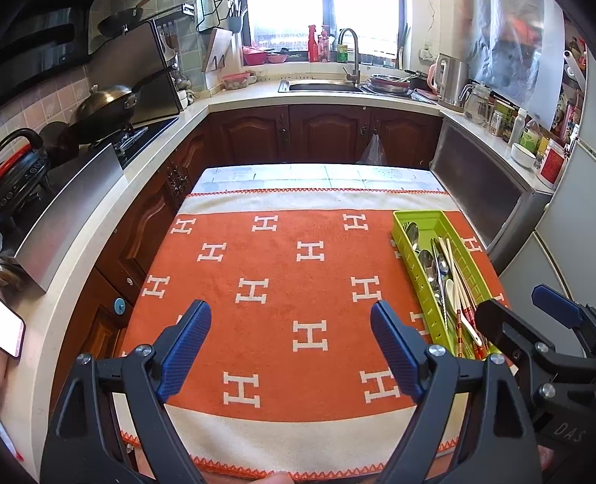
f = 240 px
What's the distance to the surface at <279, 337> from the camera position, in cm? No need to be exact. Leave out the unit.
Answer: 29
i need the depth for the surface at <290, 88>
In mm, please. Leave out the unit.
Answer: 999
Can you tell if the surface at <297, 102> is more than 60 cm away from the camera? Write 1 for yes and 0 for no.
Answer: 1
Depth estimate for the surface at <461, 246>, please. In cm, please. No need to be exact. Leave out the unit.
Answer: 34
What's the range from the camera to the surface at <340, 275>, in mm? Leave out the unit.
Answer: 355
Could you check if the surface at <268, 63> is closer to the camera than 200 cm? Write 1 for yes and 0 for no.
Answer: 1
